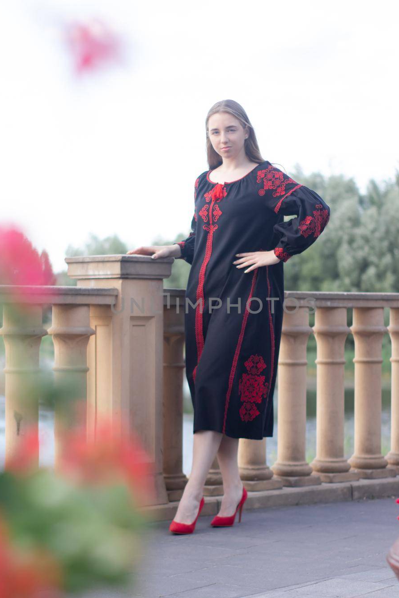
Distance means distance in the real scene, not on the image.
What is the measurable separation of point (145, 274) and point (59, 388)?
28.2 feet

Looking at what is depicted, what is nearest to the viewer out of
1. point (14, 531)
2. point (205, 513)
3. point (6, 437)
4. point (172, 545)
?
point (14, 531)

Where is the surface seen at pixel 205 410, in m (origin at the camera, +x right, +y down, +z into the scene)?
(0.03, 0.54, 9.26)

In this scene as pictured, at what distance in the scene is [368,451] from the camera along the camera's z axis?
11788mm

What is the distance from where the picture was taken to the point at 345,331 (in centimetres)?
1138

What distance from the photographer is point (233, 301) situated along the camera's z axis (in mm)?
9249

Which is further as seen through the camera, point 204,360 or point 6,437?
point 204,360

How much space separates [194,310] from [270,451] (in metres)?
16.7

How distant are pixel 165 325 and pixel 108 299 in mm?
729

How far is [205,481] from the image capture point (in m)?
10.5

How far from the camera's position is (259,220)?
30.5ft

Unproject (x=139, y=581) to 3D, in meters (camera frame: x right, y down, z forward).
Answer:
(-0.03, 0.14, 0.97)

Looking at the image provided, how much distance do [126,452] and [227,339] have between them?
8176mm

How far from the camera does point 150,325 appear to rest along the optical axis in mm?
9837

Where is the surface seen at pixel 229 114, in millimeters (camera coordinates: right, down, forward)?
(147, -898, 9368)

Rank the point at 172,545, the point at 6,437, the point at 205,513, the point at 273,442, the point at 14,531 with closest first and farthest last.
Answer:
the point at 14,531, the point at 6,437, the point at 172,545, the point at 205,513, the point at 273,442

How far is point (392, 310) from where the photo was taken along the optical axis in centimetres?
1191

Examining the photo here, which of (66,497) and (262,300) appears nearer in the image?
(66,497)

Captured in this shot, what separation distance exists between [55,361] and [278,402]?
6.17 ft

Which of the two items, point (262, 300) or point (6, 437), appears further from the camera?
point (262, 300)

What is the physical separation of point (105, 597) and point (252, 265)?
336 centimetres

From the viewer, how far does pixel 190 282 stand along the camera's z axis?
31.2 ft

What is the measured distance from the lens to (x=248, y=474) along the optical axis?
36.0 ft
